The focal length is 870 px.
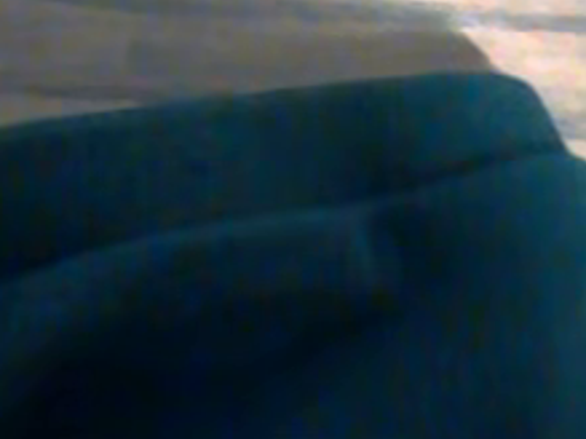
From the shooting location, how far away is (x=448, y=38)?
0.458 feet

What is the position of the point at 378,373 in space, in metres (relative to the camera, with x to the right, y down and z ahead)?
(0.012, 0.021, 0.118)

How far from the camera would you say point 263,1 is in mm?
129

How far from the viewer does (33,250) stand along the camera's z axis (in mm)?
109

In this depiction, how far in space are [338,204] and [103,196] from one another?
33 mm

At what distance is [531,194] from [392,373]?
0.04 metres

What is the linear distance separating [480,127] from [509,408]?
41mm

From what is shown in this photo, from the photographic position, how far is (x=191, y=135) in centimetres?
11.7

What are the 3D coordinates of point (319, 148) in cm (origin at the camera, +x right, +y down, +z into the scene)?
(0.4, -1.0, 12.3)

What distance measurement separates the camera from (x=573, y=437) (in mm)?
124

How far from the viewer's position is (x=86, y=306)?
106 millimetres

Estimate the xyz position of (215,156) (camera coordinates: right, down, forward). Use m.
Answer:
(-0.011, -0.008, 0.118)

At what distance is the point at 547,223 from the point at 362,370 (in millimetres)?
37

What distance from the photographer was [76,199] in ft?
0.36

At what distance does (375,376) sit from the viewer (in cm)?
11.8

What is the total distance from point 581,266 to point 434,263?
2.5 cm

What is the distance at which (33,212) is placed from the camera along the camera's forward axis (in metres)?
0.11

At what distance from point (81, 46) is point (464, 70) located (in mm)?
59
